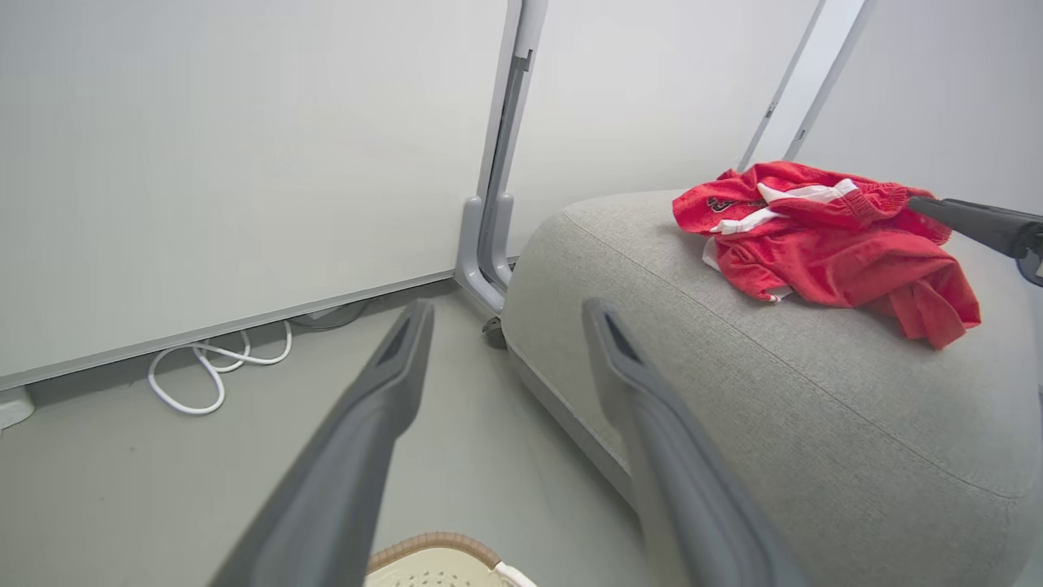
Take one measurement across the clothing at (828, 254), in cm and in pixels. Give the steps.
Real size ≈ 12.2 cm
Edges: (815, 303), (850, 175)
Size in pixels = √((850 − 815)² + (303 − 175)²) = 133 px
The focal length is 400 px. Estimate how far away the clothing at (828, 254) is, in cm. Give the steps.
Distance = focal length × real size ÷ size in pixels = 400 × 12.2 ÷ 133 = 36.7 cm
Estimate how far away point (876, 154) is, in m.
1.14
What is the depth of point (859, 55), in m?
1.13
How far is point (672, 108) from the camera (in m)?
1.00
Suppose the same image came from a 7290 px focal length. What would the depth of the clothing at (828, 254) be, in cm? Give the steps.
Distance = focal length × real size ÷ size in pixels = 7290 × 12.2 ÷ 133 = 668.7 cm
